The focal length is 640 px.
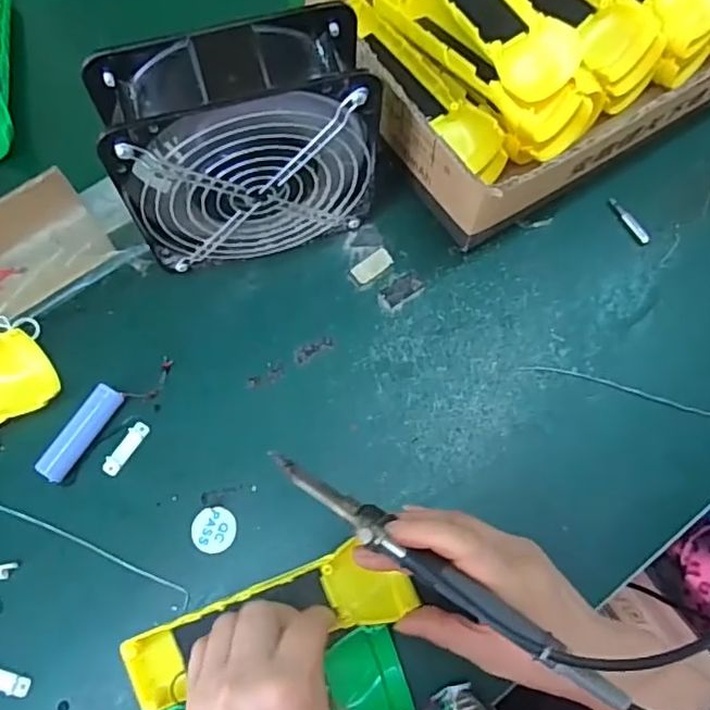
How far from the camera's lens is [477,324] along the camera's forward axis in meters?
0.44

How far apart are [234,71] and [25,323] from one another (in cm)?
23.1

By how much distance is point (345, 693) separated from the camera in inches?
14.07

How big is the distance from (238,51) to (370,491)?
0.26 meters

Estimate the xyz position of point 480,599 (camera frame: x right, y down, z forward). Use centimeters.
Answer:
(5.9, 11.7, 29.9)

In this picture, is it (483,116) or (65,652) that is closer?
(65,652)

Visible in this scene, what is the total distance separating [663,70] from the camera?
0.48 m

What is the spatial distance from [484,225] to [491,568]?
0.22 meters

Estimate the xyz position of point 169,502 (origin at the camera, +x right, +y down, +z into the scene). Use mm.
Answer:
(-118, 94, 399)

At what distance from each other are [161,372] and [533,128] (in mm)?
292

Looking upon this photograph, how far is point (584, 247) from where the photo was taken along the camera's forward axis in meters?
0.47

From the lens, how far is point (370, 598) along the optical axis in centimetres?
36.9

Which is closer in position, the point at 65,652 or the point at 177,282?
the point at 65,652

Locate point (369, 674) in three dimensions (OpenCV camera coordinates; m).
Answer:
(0.008, 0.186, 0.362)

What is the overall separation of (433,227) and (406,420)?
0.14m

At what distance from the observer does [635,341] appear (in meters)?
0.45

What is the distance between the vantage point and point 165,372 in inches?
16.80

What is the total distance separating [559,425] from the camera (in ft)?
1.39

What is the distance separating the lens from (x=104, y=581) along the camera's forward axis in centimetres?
38.1

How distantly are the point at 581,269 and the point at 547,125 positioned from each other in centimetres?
10.2
